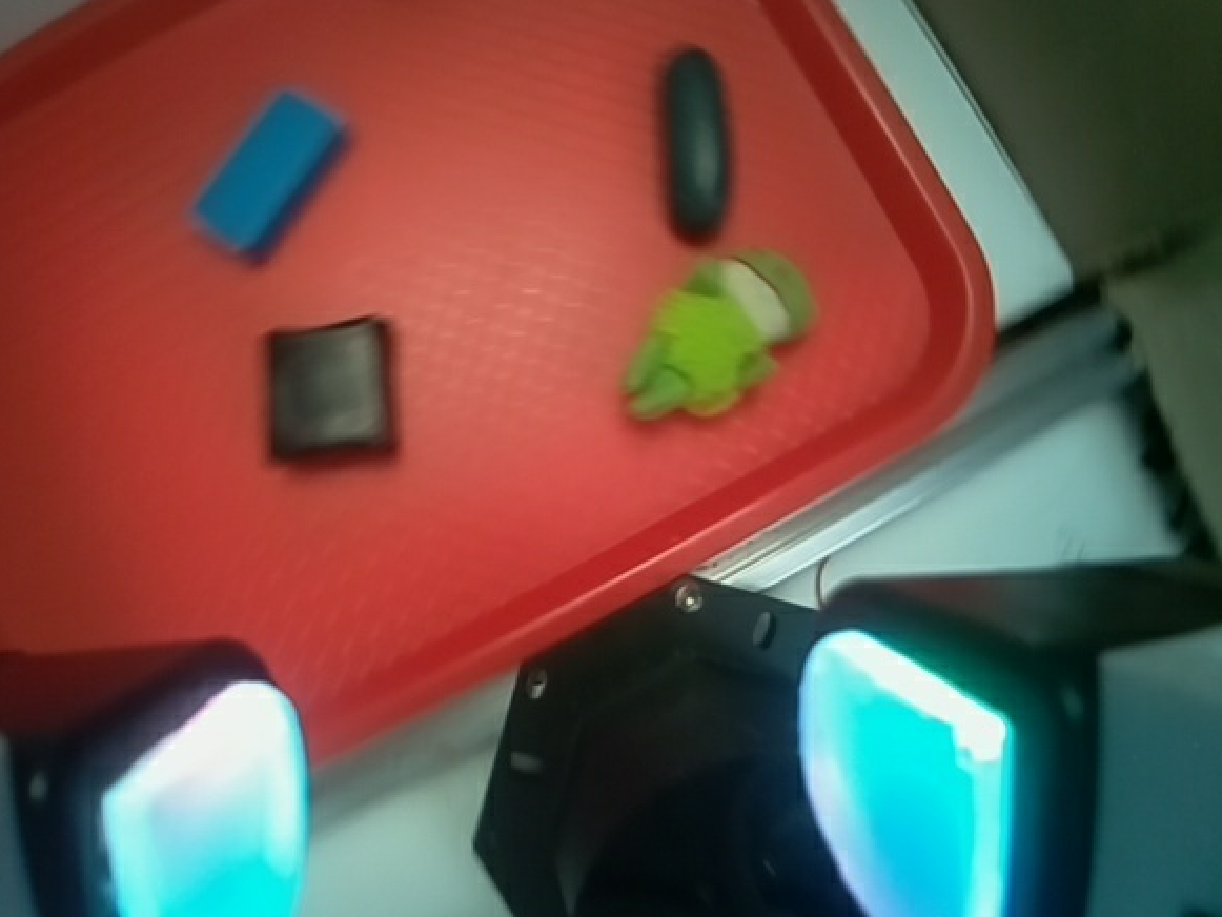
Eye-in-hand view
Work out how long the green animal is. (in m) Format: JSON
Answer:
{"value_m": 0.074}
need width of the green animal
(in m) Format: JSON
Answer:
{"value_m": 0.042}
What's the camera depth reading for the green animal in m? Format: JSON
Answer:
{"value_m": 0.230}
